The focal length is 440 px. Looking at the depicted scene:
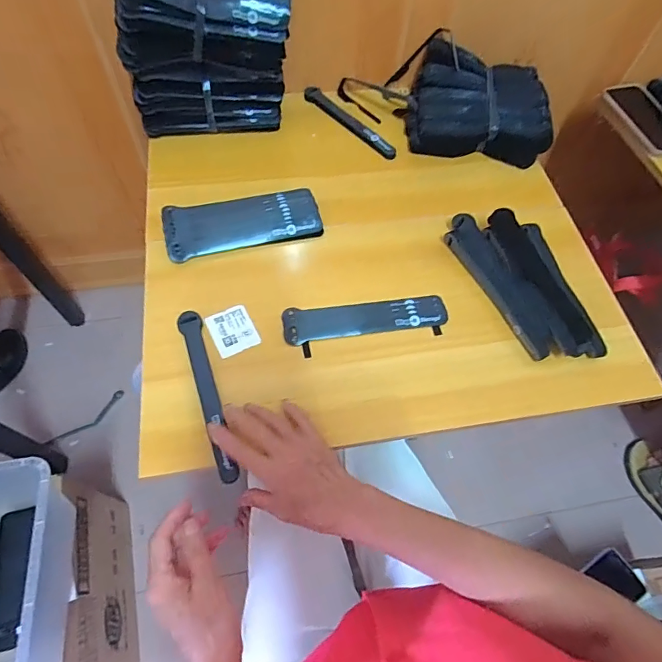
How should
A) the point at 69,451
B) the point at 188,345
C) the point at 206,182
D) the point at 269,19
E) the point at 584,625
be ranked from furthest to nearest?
1. the point at 69,451
2. the point at 206,182
3. the point at 269,19
4. the point at 188,345
5. the point at 584,625

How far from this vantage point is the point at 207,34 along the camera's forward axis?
1.847 ft

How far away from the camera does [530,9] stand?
724 millimetres

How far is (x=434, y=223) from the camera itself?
61.7 centimetres

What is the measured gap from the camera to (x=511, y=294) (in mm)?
550

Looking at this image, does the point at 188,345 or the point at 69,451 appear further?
the point at 69,451

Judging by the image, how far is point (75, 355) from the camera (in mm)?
1093

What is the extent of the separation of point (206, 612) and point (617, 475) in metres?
0.974

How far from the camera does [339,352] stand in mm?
520

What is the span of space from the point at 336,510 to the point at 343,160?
521mm

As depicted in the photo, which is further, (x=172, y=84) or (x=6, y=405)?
(x=6, y=405)

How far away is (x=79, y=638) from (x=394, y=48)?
976mm

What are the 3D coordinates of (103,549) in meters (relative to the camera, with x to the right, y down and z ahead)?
(-0.381, 0.366, 0.741)

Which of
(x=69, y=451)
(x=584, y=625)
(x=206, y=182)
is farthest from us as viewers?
(x=69, y=451)

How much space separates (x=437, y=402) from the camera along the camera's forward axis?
1.688ft

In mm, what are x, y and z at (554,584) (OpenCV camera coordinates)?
(163, 185, 323)

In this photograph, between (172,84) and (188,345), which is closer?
(188,345)

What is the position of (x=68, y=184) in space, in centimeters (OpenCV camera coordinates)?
(-58.4, -32.6, 98.5)

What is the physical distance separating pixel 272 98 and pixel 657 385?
637mm

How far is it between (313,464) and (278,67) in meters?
0.540

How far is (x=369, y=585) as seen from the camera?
1.817 ft

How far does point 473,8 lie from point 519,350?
0.592m

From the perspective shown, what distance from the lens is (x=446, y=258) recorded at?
0.595m
